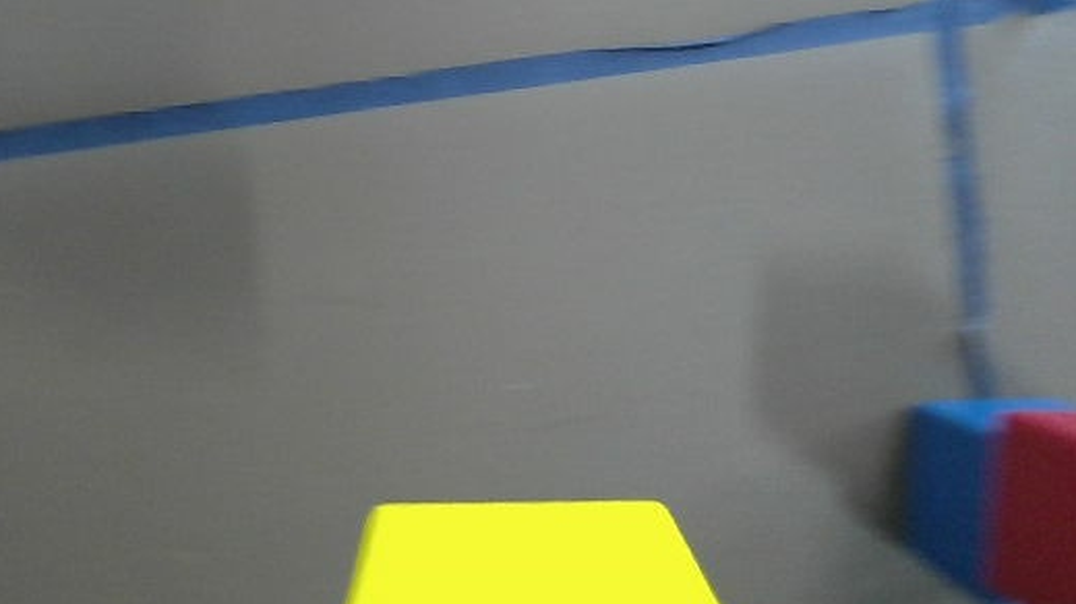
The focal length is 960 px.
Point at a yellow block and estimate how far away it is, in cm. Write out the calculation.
Position in the image: (512, 578)
Edges: (352, 581), (706, 581)
Size in pixels = 706 − 352 = 354 px
Actual size ≈ 4.5 cm
Depth = focal length × actual size / size in pixels = 960 × 4.5 / 354 = 12.2 cm
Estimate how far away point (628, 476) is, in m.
0.308
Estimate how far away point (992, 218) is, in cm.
31.8
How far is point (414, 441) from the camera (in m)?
0.304
